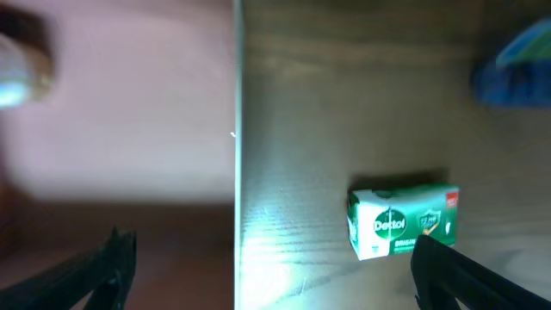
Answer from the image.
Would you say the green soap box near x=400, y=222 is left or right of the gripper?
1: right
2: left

1

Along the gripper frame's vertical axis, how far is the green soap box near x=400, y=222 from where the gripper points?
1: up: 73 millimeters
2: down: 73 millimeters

2

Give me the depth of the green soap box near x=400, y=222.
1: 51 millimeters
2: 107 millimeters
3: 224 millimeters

3

